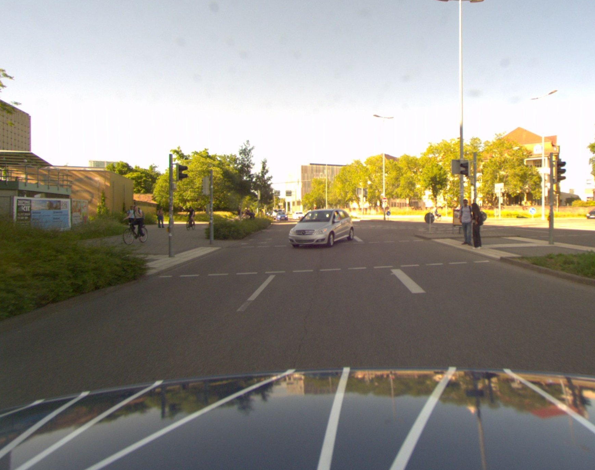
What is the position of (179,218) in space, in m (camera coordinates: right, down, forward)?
(-13.99, -2.24, 41.37)

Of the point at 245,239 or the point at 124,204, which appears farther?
the point at 124,204

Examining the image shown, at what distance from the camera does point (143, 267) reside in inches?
320

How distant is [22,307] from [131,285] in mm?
2710

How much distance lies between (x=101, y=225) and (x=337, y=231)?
1291 cm

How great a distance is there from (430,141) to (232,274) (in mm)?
77229

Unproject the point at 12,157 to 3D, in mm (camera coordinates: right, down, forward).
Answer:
(-44180, -12603, 56809)

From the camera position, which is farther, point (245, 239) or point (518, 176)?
point (518, 176)

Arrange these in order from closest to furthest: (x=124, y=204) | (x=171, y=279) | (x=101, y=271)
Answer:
(x=101, y=271), (x=171, y=279), (x=124, y=204)

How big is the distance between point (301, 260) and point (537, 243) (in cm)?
1001

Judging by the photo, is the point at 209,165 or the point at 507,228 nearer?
the point at 507,228

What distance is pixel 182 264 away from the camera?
10.9 metres

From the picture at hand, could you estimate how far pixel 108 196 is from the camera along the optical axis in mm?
38923

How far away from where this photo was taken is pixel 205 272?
30.8ft

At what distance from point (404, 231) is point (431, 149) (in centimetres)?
5981

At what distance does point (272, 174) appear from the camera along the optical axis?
33704 millimetres

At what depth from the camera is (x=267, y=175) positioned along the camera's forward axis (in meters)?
34.0

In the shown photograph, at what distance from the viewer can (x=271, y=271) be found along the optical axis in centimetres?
916

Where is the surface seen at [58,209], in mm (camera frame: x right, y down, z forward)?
(-12242, -1426, 18686)

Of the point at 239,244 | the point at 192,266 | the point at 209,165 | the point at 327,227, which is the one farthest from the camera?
the point at 209,165

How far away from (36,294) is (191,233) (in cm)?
1638

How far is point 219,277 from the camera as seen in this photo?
28.3ft

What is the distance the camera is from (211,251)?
13855mm
